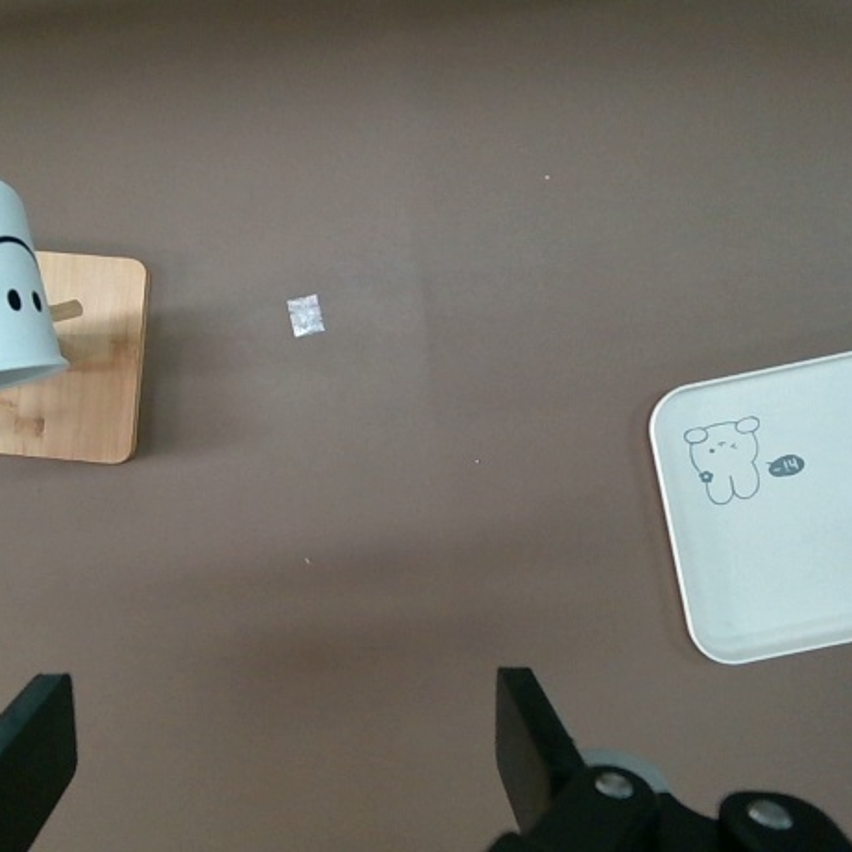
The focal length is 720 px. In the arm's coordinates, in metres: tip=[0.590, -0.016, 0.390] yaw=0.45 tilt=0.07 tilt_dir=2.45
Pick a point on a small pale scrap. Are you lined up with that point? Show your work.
Small pale scrap: pixel (305, 316)
Spot straight below the gripper: (338, 483)
Gap right in the image ≈ -0.023 m
Gap up in the image ≈ 0.131 m
Image right, in the arm's axes = (cos(yaw), sin(yaw)) = (cos(0.45), sin(0.45)) = (0.900, 0.435)
Image up, in the arm's axes = (-sin(yaw), cos(yaw)) = (-0.435, 0.900)
Move = gap right · image right + gap up · image up = -0.023 · (0.900, 0.435) + 0.131 · (-0.435, 0.900) = (-0.078, 0.108) m
New position = tip + move = (0.590, -0.016) + (-0.078, 0.108) = (0.512, 0.092) m
Distance to move = √((-0.078)² + 0.108²) = 0.133 m
Lined up (within 0.02 m)? 0.133 ≥ 0.02, so no
